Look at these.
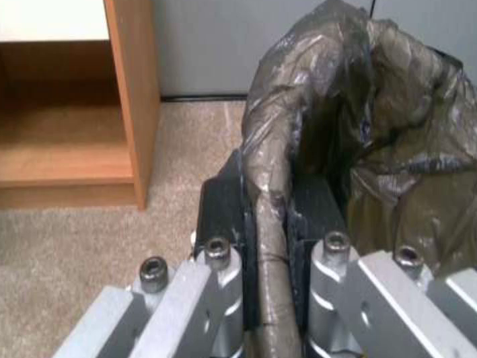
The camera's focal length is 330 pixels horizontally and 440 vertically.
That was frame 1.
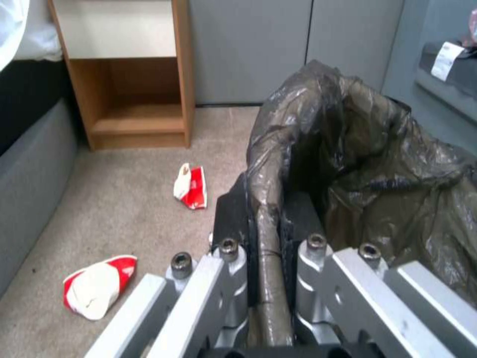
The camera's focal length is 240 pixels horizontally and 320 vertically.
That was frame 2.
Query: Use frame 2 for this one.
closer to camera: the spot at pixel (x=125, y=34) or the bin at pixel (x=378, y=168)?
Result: The bin at pixel (x=378, y=168)
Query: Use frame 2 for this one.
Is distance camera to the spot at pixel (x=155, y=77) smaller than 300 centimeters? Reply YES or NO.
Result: YES
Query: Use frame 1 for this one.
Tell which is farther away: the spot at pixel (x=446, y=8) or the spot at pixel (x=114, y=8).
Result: The spot at pixel (x=446, y=8)
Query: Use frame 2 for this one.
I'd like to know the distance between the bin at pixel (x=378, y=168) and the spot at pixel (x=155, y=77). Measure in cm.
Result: Around 120.1 centimeters
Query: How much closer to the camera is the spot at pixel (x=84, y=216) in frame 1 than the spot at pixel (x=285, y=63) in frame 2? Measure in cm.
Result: 57.5 centimeters
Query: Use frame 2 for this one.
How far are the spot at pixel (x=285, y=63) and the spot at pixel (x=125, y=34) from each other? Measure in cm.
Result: Around 74.4 centimeters
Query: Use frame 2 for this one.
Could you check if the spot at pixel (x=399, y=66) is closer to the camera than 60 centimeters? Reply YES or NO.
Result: NO
